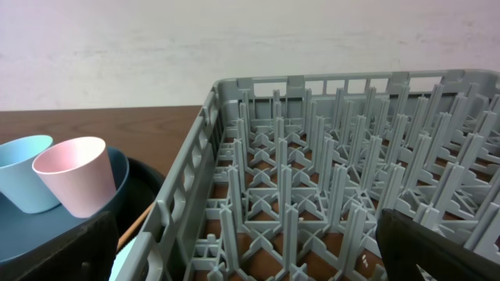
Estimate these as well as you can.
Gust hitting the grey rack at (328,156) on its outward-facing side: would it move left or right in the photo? left
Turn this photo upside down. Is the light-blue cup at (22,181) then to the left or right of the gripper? right
